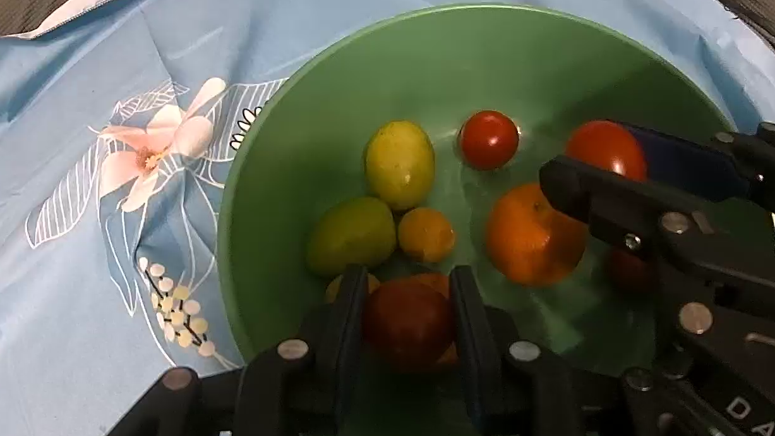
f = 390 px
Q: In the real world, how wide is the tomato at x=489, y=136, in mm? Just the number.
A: 32
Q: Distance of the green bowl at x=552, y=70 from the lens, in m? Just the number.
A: 0.190
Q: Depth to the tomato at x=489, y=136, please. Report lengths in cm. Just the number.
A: 19.7
